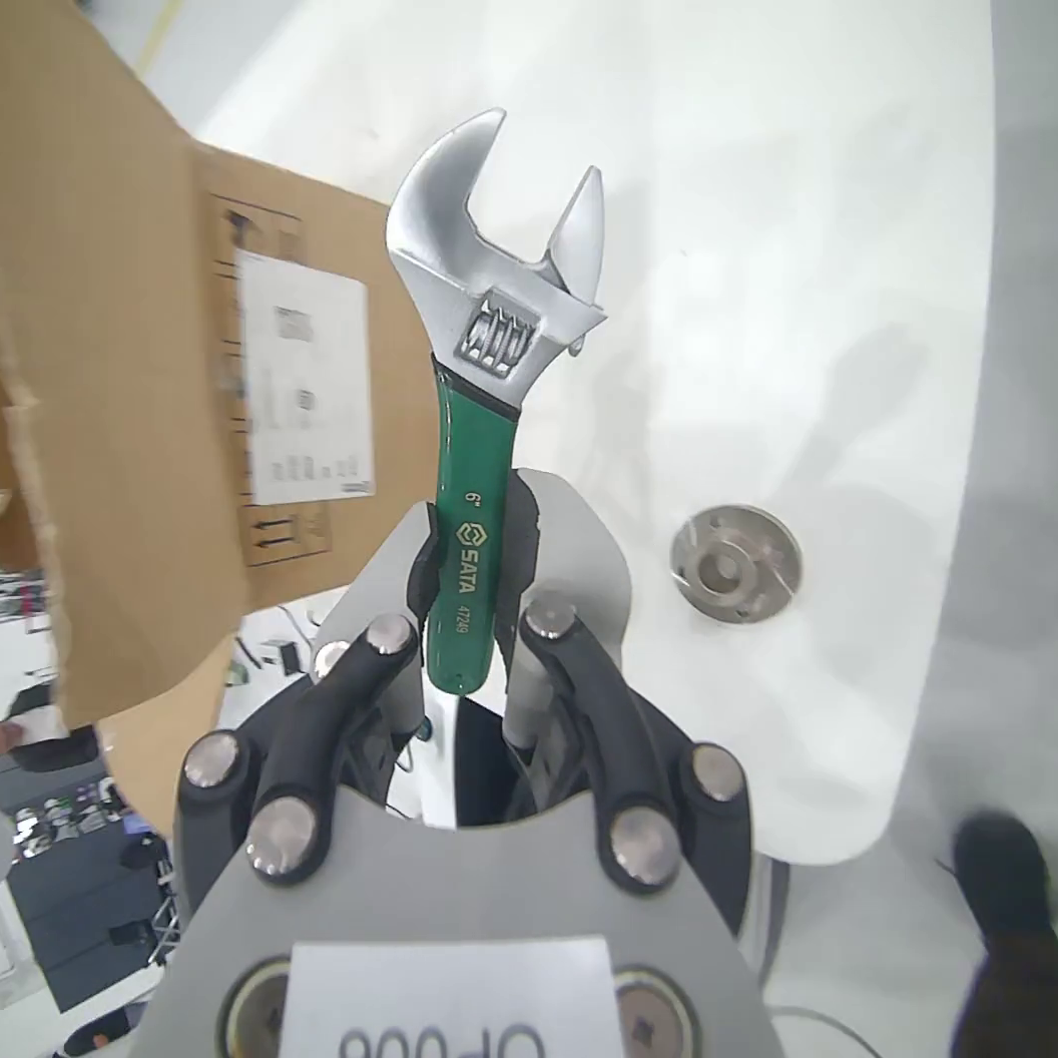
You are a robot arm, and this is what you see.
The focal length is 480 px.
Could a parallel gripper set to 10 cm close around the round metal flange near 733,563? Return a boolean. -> True
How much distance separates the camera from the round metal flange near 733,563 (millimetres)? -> Around 205 mm.
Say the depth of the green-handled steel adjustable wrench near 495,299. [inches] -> Around 4.1 in.
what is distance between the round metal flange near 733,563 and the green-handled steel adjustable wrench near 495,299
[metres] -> Around 0.163 m.
